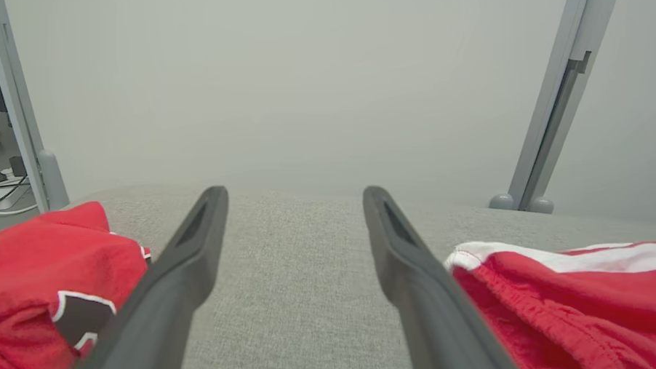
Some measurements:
Of the spot at 134,146 and the plain pale grey wall seen at 292,52, the more distant from the viewpoint is the spot at 134,146.
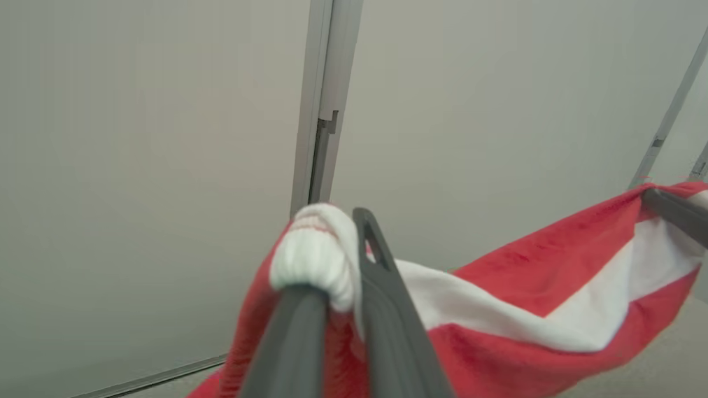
Of the spot at 109,181 and the spot at 418,111, the more distant from the viewpoint is the spot at 418,111.
